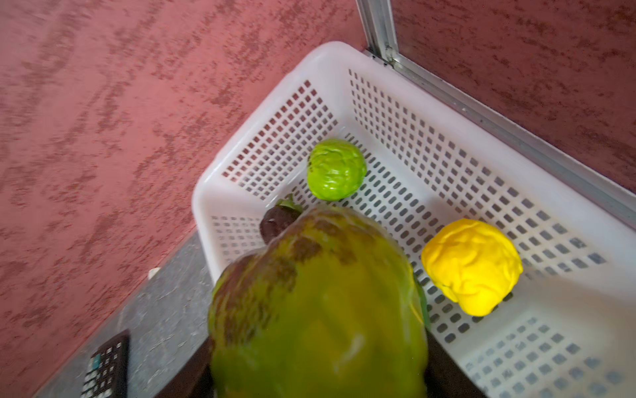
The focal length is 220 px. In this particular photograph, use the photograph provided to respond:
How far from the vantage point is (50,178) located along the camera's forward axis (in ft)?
0.906

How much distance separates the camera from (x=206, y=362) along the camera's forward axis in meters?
0.067

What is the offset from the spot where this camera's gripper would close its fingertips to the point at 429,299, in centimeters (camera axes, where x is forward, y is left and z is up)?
(13.7, -12.0, -5.2)

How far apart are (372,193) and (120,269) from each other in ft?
1.655

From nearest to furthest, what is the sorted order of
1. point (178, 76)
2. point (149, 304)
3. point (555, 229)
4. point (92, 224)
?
point (555, 229)
point (178, 76)
point (92, 224)
point (149, 304)

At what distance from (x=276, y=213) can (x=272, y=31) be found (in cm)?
22.7

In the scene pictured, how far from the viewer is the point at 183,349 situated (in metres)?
0.372

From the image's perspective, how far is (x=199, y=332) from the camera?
0.367 m

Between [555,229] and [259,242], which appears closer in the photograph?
[555,229]

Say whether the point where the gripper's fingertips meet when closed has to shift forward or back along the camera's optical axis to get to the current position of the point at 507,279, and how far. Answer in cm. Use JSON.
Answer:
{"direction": "forward", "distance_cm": 7.3}

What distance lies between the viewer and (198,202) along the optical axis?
0.954 feet

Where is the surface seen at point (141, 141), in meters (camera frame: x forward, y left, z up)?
(0.303, 0.234, 0.067)

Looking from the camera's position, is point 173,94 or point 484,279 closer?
point 484,279

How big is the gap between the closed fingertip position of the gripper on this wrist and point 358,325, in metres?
0.046

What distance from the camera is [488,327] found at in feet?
0.669

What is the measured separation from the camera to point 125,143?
29.4cm

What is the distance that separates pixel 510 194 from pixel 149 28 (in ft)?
1.188

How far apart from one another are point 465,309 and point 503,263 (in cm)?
4.6

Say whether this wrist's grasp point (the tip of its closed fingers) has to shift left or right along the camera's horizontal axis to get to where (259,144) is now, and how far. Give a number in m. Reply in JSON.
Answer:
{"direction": "left", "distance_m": 0.072}

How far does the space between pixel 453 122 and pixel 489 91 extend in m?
0.185

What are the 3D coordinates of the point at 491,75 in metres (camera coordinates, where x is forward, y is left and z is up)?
(0.270, -0.215, 0.135)

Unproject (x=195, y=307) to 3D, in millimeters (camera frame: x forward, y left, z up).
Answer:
(384, 204, -184)

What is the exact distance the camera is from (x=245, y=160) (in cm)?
30.5

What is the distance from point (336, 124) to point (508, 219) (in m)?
0.229

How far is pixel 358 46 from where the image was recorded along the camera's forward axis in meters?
0.387

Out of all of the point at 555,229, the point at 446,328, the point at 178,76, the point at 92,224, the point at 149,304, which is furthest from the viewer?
the point at 149,304

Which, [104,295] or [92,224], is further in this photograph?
[104,295]
